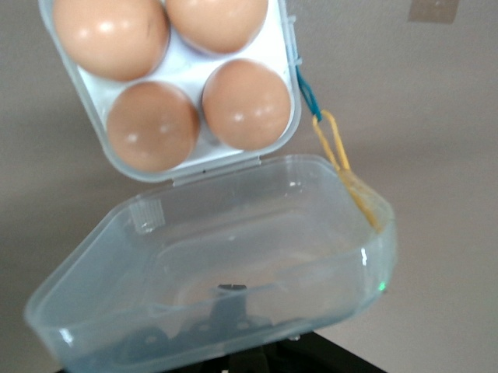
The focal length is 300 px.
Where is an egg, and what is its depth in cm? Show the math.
Position in the image: (117, 39)
Endpoints: (60, 40), (168, 40)
Apparent size = 168 - 60 = 108 px
Physical size ≈ 4.1 cm
Depth = focal length · physical size / apparent size = 300 · 4.1 / 108 = 11.4 cm
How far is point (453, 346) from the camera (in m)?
0.321
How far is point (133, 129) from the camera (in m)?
0.134
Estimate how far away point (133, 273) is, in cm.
20.1
